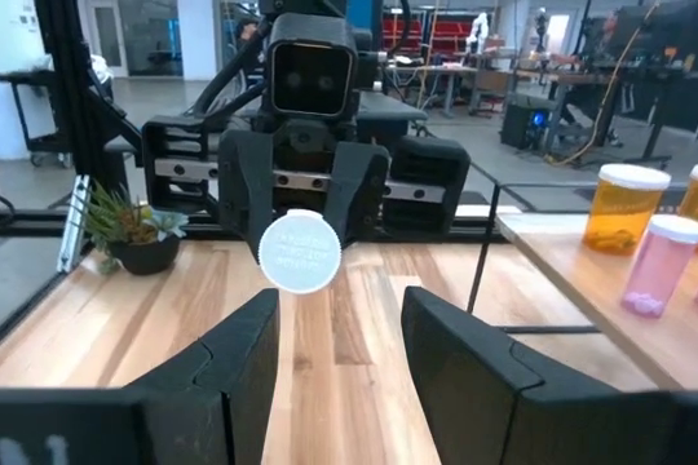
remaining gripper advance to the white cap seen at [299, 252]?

1.0 inches.

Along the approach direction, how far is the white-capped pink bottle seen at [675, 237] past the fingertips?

5.1 inches.

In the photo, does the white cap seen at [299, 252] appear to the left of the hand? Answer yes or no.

Yes.

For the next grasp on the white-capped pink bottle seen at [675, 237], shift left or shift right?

Right.

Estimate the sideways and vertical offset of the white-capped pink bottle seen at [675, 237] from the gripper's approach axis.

Right: 8.1 inches / down: 1.2 inches.

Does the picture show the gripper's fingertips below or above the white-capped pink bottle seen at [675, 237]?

Below.

